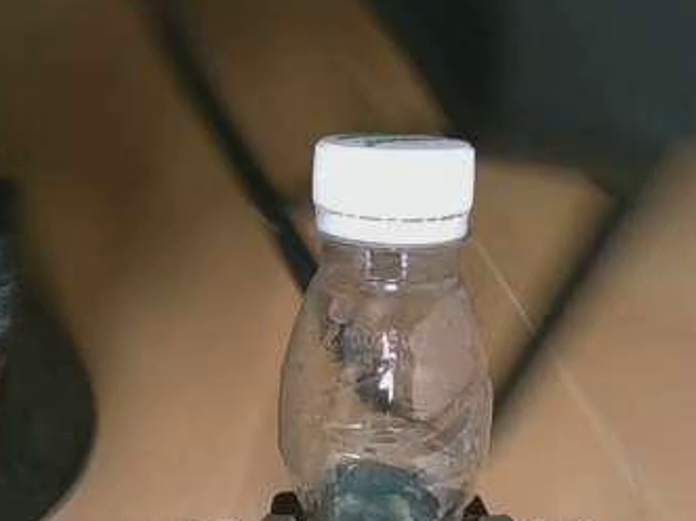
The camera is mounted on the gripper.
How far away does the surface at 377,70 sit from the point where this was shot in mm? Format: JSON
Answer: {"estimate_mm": 809}
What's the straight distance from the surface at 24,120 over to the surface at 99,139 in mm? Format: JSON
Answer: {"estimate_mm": 77}
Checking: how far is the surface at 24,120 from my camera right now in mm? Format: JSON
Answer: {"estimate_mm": 780}
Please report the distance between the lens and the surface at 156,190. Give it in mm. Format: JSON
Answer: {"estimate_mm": 757}
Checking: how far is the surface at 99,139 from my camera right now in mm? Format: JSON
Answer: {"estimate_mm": 772}
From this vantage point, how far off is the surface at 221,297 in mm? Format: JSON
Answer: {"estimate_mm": 726}
